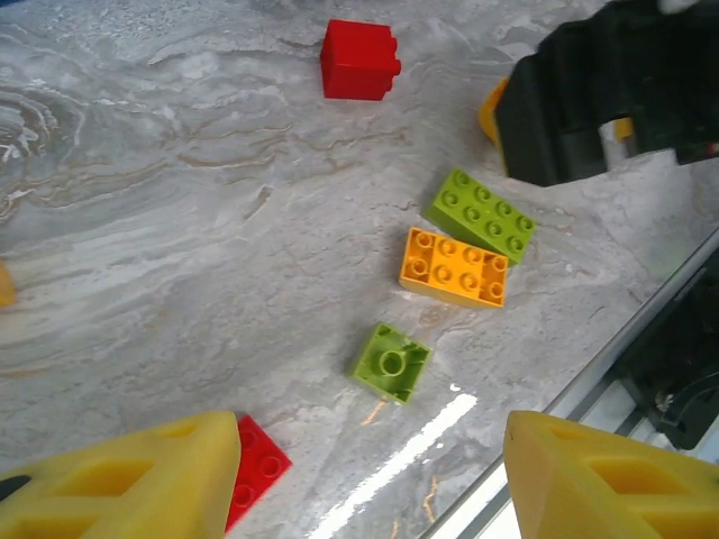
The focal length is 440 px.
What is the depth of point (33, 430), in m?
0.192
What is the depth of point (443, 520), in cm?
23.1
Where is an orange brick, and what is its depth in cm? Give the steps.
Location: (451, 270)
Endpoints: (405, 256), (504, 287)
Span in pixels = sqrt((504 - 405)**2 + (287 - 256)**2) = 104 px
Physical span ~ 5.9 cm
Distance = focal length * physical span / span in pixels = 440 * 5.9 / 104 = 25.0 cm
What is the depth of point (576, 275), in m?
0.296
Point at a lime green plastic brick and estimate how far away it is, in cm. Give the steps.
Location: (478, 218)
Endpoints: (439, 192), (525, 250)
Span in pixels = sqrt((525 - 439)**2 + (250 - 192)**2) = 104 px
Physical span ~ 6.2 cm
Distance = focal length * physical span / span in pixels = 440 * 6.2 / 104 = 26.2 cm
